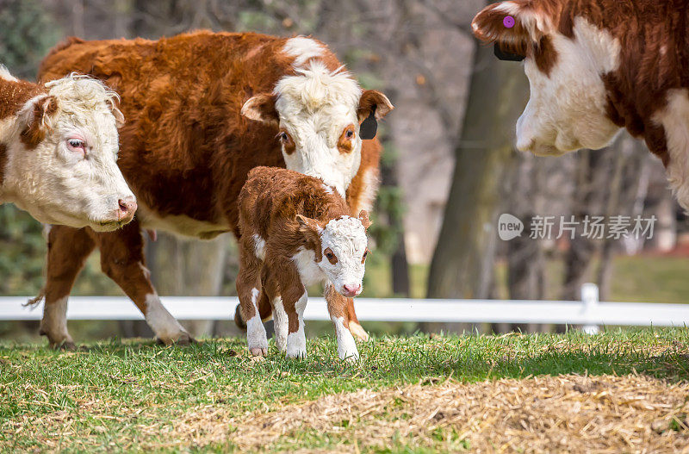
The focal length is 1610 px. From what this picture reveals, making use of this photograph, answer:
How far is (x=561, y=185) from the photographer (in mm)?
38875

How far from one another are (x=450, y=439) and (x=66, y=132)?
16.6 feet

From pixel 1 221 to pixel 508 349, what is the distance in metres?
21.2

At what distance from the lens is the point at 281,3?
91.2 feet

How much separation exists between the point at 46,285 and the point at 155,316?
1.83 m

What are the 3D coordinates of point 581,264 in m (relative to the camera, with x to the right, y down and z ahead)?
(5.05, 0.79, 34.25)

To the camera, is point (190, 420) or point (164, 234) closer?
point (190, 420)

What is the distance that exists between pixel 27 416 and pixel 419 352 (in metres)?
3.02

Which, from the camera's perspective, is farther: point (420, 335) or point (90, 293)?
point (90, 293)

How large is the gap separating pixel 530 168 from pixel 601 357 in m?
26.5

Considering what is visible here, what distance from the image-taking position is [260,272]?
1140cm

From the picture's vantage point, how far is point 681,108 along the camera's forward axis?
29.8 ft

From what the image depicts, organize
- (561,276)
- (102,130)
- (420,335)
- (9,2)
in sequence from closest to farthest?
(102,130), (420,335), (9,2), (561,276)

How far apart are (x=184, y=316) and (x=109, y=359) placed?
6.57 meters

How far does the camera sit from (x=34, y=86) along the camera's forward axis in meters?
12.0

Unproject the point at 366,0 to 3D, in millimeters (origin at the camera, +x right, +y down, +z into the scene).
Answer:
(507, -5230, 37156)

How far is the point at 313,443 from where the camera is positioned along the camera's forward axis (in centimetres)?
772

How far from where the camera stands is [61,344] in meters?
15.2

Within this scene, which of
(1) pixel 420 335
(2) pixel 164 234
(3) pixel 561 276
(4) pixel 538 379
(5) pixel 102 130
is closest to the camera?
(4) pixel 538 379

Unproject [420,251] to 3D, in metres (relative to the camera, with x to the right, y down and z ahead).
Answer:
(2.88, 0.94, 60.87)

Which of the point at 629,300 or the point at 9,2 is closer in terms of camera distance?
the point at 9,2

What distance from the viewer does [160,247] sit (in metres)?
25.6

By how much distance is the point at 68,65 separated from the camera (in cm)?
1525
